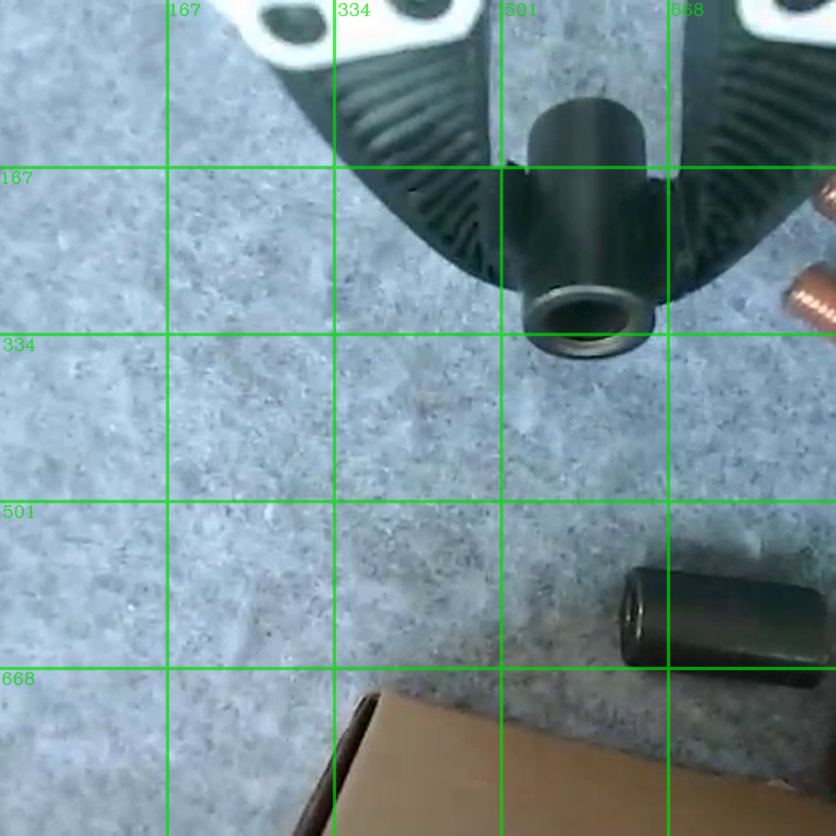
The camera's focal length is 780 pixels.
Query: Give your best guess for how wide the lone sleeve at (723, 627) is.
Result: Roughly 1.7 centimeters
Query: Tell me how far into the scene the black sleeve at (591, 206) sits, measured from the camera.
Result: Roughly 10.8 centimeters
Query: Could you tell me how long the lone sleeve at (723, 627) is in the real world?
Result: Roughly 3.5 centimeters
